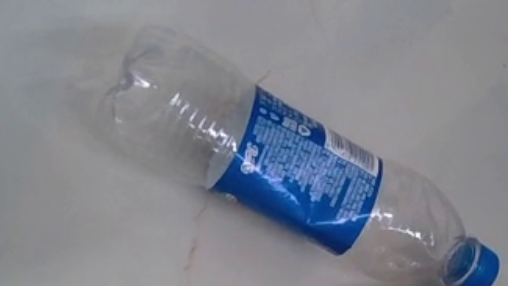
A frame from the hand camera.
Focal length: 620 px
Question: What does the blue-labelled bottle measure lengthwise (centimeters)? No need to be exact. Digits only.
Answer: 23

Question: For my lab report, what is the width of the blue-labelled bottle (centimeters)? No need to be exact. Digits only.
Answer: 5

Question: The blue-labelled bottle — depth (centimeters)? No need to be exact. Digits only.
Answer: 28

